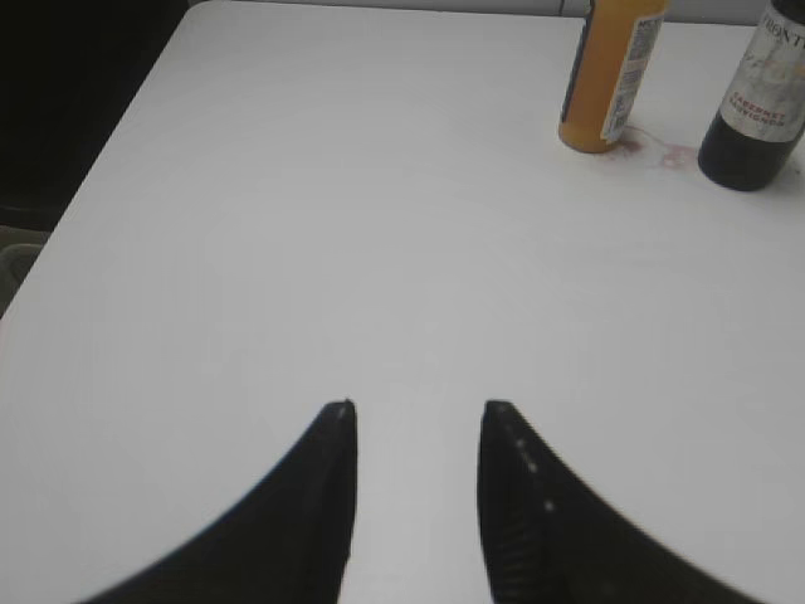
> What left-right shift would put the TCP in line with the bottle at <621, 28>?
About 0.142 m right.
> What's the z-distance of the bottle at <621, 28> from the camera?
Maybe 0.422 m.
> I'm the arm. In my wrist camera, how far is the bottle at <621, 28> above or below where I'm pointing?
A correction of 0.087 m up.
